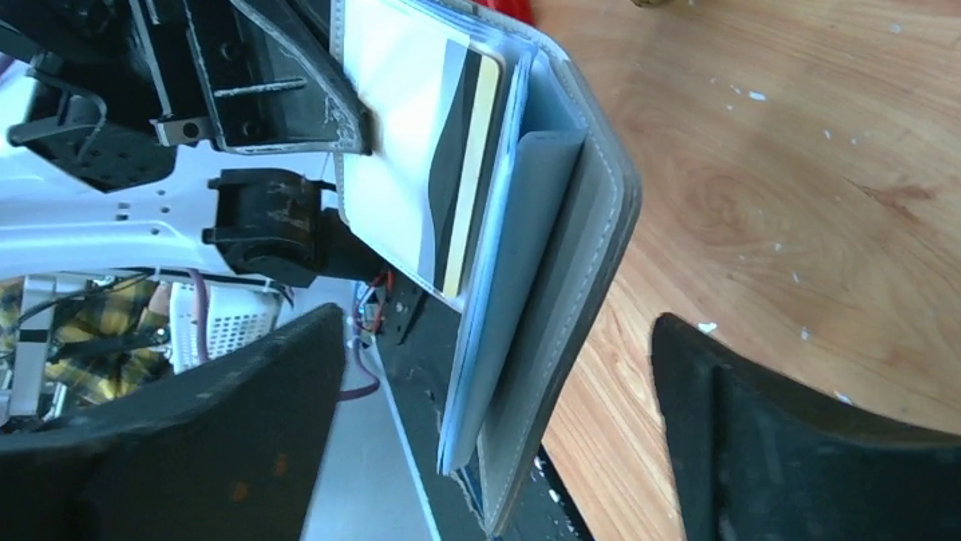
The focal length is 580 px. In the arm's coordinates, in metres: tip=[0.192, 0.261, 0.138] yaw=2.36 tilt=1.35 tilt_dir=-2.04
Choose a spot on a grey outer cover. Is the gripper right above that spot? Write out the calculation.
Grey outer cover: at (594, 225)
Going straight down, the gripper lands at: (770, 353)
Error right in the picture ≈ 0.056 m (measured parallel to the ground, though from here the point appears left of the landing spot)
Error up in the picture ≈ 0.005 m
Picture right, in the arm's axes = (cos(yaw), sin(yaw)) = (cos(2.36), sin(2.36)) = (-0.710, 0.704)
Picture up, in the arm's axes = (-sin(yaw), cos(yaw)) = (-0.704, -0.710)
Move = error right * picture right + error up * picture up = 0.056 * (-0.710, 0.704) + 0.005 * (-0.704, -0.710) = (-0.043, 0.036) m
Goal = tip + move = (0.192, 0.261) + (-0.043, 0.036) = (0.149, 0.297) m
Distance to move = sqrt((-0.043)^2 + 0.036^2) = 0.056 m
Lined up (within 0.02 m)? 0.056 >= 0.02, so no
